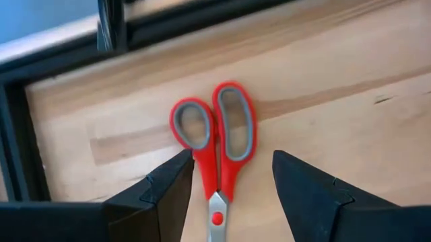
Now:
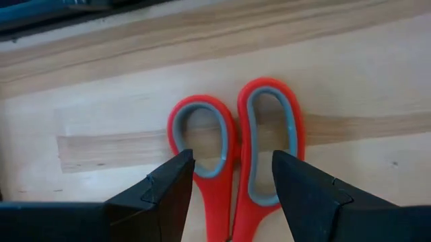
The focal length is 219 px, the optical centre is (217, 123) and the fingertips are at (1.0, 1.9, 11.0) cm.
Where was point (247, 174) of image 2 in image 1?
[224, 143]
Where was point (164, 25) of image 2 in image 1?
[159, 57]
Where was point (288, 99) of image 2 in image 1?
[243, 94]
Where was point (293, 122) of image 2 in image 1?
[249, 106]
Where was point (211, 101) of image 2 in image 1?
[195, 100]
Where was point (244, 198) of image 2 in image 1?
[224, 159]
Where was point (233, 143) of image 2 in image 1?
[213, 126]
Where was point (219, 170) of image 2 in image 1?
[206, 143]
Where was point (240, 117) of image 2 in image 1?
[215, 107]
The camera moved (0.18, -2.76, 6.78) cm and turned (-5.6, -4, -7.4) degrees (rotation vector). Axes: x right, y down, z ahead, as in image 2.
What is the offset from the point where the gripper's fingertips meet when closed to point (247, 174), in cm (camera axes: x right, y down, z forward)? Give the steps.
Match in image 1: (224, 143)
Lens distortion: small
Corrected for the turn = (224, 143) rotated by (5.6, 4, 7.4) degrees = (238, 123)
Shift in y = 123 - 174 = -51 px
Pixels from centre = 123 - 123 = 0 px
Depth = (focal length · move down - pixels from centre · move ahead) / shift = (219 · (-2.76) - 0 · 6.78) / (-51) = (-604.44 - 0) / (-51) = -604.44 / (-51) = 11.9 cm
Right of the camera = (x - centre x) · depth / focal length = (247 - 217) · 11.9 / 219 = 1.6 cm
Down from the camera = (y - centre y) · depth / focal length = (174 - 123) · 11.9 / 219 = 2.8 cm
From the fingertips = (right, down, depth) - fingertips = (1.6, 2.8, 11.9) - (1.0, 1.9, 11.0) = (0.6, 0.9, 0.9) cm
Between the fingers? maybe
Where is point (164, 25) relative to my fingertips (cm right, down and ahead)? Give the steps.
Match in image 1: (159, 57)
Lens distortion: small
Corrected for the turn = (159, 57) rotated by (5.6, 4, 7.4) degrees = (184, 28)
Shift in x = 184 - 164 = 20 px
Pixels from centre = 184 - 217 = -33 px
Depth = (focal length · move right - pixels from centre · move ahead) / shift = (219 · 0.18 - (-33) · 6.78) / 20 = (39.42 - (-223.74)) / 20 = 263.16 / 20 = 13.2 cm
Right of the camera = (x - centre x) · depth / focal length = (164 - 217) · 13.2 / 219 = -3.2 cm
Down from the camera = (y - centre y) · depth / focal length = (25 - 123) · 13.2 / 219 = -5.9 cm
From the fingertips = (right, down, depth) - fingertips = (-3.2, -5.9, 13.2) - (1.0, 1.9, 11.0) = (-4.2, -7.8, 2.2) cm
Between the fingers? no
